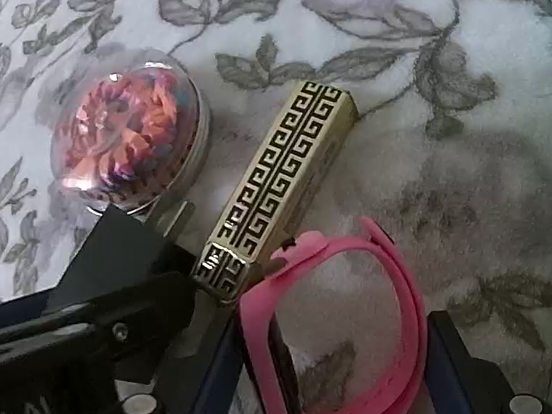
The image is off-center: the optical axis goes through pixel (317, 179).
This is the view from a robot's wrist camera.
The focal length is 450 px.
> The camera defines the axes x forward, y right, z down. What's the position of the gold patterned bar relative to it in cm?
(14.3, -0.8, -1.8)
